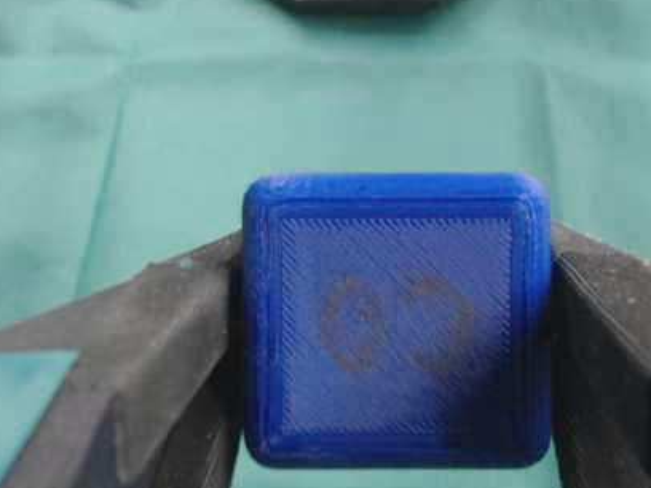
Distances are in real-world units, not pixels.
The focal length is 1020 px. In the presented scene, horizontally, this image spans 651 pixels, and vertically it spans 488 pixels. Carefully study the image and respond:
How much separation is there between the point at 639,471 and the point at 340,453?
0.040 metres

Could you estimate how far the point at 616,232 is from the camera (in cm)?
49.4

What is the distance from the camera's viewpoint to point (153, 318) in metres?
0.117

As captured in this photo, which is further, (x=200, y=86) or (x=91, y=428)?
(x=200, y=86)

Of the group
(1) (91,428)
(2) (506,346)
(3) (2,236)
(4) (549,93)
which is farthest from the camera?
(4) (549,93)

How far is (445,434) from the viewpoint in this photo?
13.9 centimetres

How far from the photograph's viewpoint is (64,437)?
9.1cm

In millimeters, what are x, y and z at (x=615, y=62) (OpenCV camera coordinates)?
(163, -102, 563)

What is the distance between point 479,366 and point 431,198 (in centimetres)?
2.4

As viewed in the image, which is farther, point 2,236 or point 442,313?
point 2,236

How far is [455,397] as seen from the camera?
0.138 meters

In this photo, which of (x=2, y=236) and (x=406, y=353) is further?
(x=2, y=236)

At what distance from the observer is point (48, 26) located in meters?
0.589

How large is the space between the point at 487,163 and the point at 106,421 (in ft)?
1.452

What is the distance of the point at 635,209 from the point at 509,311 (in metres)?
0.388

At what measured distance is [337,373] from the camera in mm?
140

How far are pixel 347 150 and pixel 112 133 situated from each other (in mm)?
124

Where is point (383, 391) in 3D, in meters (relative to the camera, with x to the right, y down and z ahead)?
(0.008, 0.020, 0.139)

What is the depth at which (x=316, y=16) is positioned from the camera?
58.7 centimetres

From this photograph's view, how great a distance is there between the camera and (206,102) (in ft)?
1.811

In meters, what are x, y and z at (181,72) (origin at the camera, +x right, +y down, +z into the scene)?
(-0.080, -0.095, 0.566)

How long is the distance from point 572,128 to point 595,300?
0.427 metres

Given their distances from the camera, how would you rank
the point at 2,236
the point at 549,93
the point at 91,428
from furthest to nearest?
the point at 549,93 → the point at 2,236 → the point at 91,428
